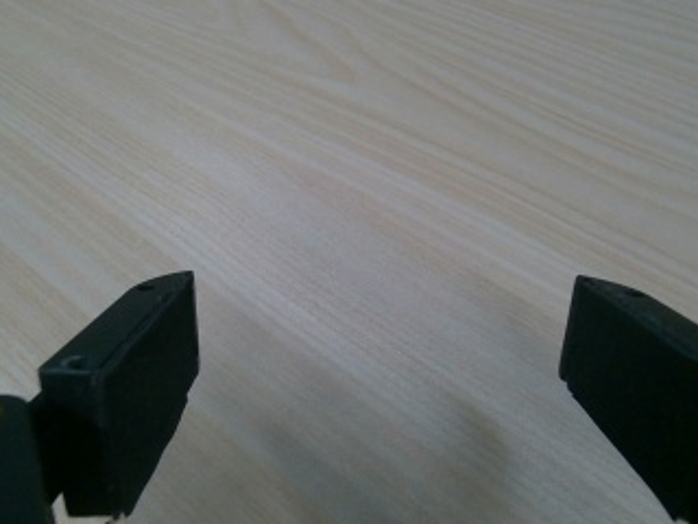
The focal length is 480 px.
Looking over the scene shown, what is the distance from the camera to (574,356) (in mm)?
94

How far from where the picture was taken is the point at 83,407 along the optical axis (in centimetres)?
6.0

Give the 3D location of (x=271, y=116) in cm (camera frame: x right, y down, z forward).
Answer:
(-2.9, -5.4, 17.7)

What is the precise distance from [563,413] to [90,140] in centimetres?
17.4

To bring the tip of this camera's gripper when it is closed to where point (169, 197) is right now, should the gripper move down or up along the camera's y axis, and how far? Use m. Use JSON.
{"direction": "up", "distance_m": 0.028}

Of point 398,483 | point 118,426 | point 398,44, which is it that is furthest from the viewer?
point 398,44

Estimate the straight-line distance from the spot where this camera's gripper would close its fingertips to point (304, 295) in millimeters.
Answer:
31

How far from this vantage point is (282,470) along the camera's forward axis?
113 millimetres

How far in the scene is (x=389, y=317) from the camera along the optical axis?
0.446 feet

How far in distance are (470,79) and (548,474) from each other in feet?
0.488

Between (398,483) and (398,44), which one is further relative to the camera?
(398,44)

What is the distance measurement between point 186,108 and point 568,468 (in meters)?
0.169

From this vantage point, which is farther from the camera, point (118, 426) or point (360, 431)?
point (360, 431)

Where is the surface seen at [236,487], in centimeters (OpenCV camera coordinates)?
(-2.6, 5.3, 11.0)

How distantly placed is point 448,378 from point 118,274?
9.9 cm

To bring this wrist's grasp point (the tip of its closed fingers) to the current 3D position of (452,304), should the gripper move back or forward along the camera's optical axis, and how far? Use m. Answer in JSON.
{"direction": "forward", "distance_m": 0.027}

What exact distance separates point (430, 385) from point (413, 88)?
12.0cm

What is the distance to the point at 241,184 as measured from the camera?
15.9 cm

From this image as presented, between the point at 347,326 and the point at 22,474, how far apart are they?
9.2cm

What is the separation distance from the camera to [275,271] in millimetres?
141

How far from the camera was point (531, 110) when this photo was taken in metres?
0.188

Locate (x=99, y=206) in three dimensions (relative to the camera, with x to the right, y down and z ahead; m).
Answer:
(-0.081, -0.018, 0.150)

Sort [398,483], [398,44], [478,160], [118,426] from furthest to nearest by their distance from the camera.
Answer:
[398,44] > [478,160] > [398,483] > [118,426]

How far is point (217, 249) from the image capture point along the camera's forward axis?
144 millimetres

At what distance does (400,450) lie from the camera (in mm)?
117

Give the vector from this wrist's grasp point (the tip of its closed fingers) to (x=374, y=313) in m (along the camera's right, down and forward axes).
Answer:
(0.002, 0.008, 0.024)

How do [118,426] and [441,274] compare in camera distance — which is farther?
[441,274]
